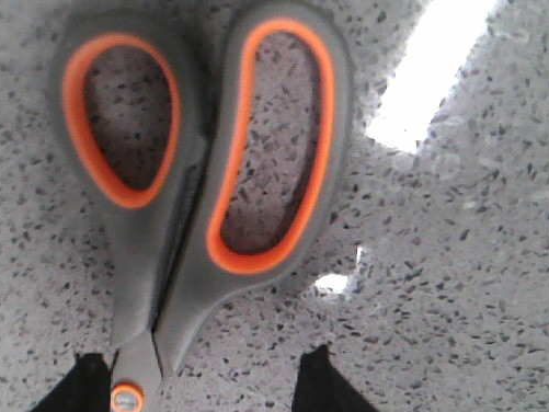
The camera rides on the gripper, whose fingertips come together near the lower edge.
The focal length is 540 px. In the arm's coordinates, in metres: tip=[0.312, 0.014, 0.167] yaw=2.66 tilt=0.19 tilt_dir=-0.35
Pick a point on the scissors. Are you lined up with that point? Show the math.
Scissors: at (176, 271)
Spot straight below the gripper: (227, 305)
Error right in the picture ~ -0.015 m
Error up in the picture ~ 0.009 m
Picture right, in the arm's axes = (cos(yaw), sin(yaw)) = (cos(2.66), sin(2.66)) = (-0.886, 0.463)
Picture up, in the arm's axes = (-sin(yaw), cos(yaw)) = (-0.463, -0.886)
Move = error right * picture right + error up * picture up = -0.015 * (-0.886, 0.463) + 0.009 * (-0.463, -0.886) = (0.009, -0.015) m
Goal = tip + move = (0.312, 0.014) + (0.009, -0.015) = (0.321, -0.001) m
Distance to move = sqrt(0.009**2 + (-0.015)**2) = 0.017 m
Lined up (within 0.02 m)? 0.017 < 0.02, so yes
